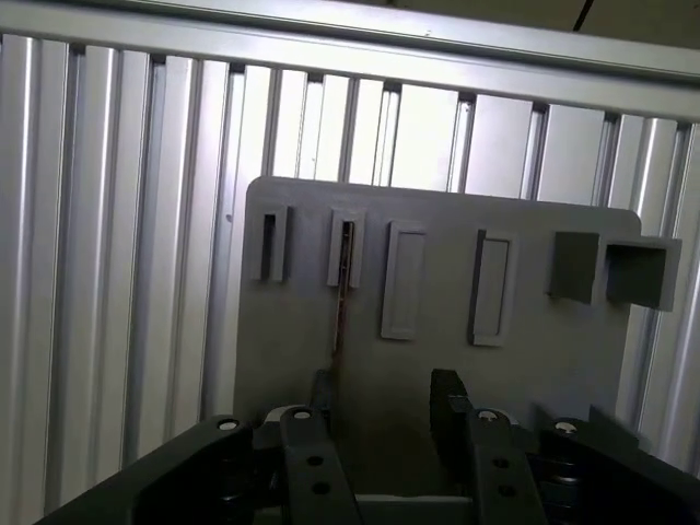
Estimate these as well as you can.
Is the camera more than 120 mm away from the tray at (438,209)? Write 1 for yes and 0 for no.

1

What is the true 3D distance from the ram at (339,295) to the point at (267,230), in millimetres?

~47 mm

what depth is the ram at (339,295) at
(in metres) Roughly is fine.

~0.21 m

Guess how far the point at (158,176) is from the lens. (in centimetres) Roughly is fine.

~22 cm

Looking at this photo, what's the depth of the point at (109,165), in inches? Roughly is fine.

~9 in

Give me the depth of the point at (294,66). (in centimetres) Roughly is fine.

~22 cm

